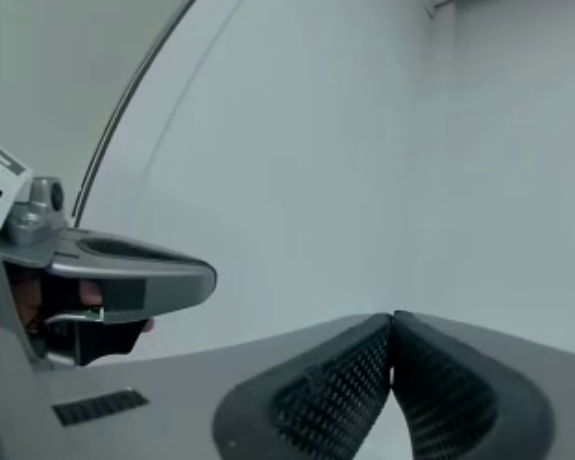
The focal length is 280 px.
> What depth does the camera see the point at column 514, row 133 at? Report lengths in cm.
90.3 centimetres
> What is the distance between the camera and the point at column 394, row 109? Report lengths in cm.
120.0 centimetres
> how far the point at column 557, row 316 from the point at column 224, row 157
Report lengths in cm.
126.1 centimetres
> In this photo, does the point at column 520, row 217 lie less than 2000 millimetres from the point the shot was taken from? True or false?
True
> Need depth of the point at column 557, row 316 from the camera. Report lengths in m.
0.697 metres
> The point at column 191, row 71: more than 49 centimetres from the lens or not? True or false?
True
